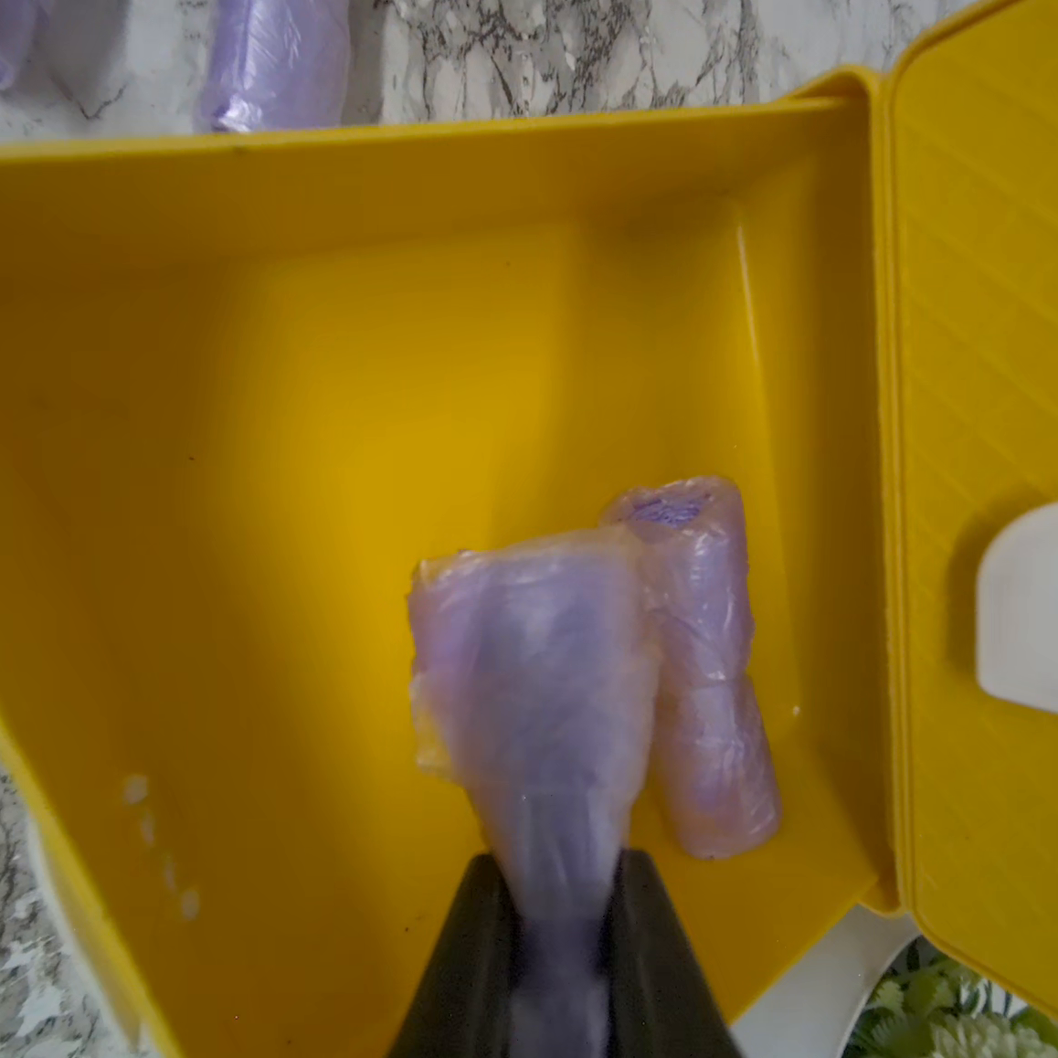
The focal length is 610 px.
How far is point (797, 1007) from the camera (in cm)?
24.0
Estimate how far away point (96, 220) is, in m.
0.086
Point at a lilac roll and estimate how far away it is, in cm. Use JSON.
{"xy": [688, 519], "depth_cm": 15.2}
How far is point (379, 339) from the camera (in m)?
0.140
